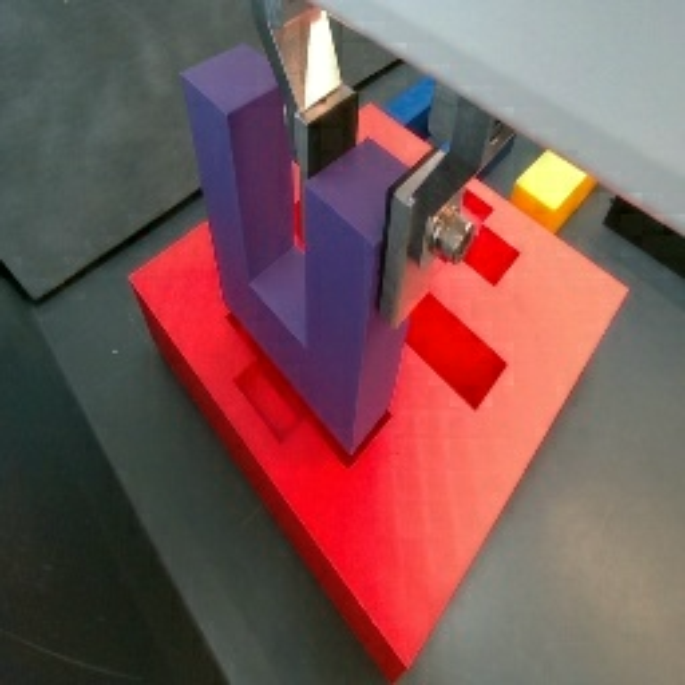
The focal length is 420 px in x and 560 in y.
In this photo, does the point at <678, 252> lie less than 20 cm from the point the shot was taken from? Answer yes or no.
No

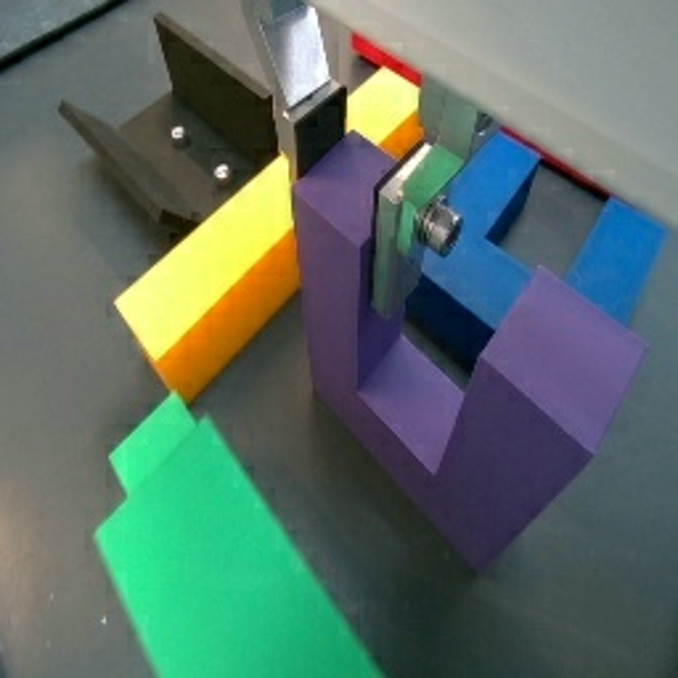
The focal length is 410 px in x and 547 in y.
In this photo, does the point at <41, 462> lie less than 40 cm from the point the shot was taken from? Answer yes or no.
Yes

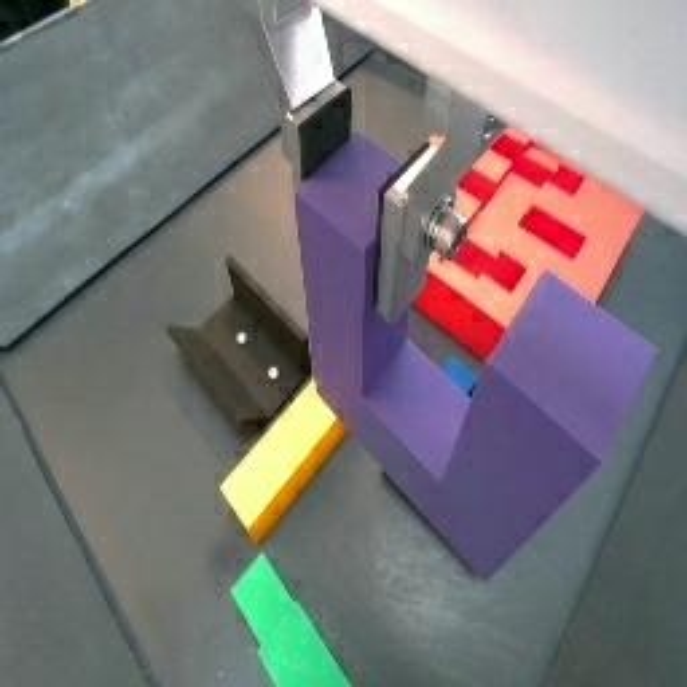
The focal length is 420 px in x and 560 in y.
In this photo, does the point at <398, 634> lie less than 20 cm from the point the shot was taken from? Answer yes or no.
No

